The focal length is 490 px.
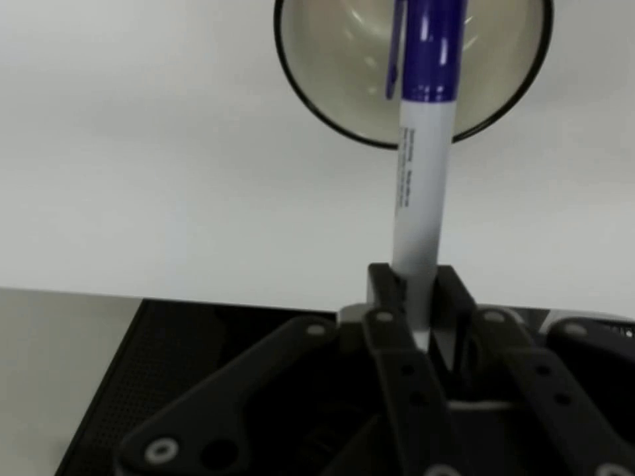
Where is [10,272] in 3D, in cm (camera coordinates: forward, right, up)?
(54.0, -33.6, -3.8)

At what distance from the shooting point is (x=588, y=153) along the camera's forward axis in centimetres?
29.3

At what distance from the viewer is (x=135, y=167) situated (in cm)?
37.5

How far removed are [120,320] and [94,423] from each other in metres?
0.189

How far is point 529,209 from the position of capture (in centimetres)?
33.5

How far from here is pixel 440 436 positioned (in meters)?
0.077

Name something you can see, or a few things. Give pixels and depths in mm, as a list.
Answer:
- pen (425, 158): 140 mm

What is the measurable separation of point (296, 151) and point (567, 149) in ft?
0.566

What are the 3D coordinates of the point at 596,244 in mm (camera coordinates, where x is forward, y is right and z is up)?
(348, 203, -5)

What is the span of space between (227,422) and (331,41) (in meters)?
0.222

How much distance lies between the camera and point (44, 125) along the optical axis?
0.360 m

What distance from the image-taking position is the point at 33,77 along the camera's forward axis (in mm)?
327

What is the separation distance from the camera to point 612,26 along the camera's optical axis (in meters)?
0.236

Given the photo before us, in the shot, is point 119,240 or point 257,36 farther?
point 119,240

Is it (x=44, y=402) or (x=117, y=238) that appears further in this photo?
(x=44, y=402)

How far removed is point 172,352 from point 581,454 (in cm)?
81.2

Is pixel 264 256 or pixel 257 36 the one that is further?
pixel 264 256

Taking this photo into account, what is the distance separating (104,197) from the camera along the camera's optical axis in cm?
41.0
